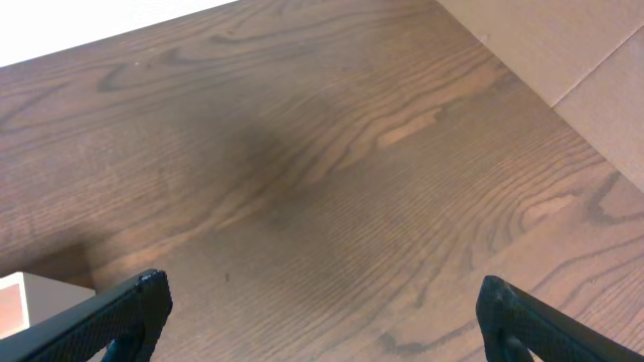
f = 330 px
1. Where along the depth axis is pixel (370, 256), counting from the camera?
14.2 inches from the camera.
2. Work out how far pixel (175, 121) is from the camera's viewpoint.
Roughly 16.6 inches.
3. depth of pixel (439, 141)
Roughly 17.3 inches from the viewpoint.
4. Does pixel (130, 50) sit beyond the 10 inches mark from the camera? (yes/no)
yes
5. Where along the depth axis is pixel (577, 336), counting from the camera?
Estimated at 2.4 inches.
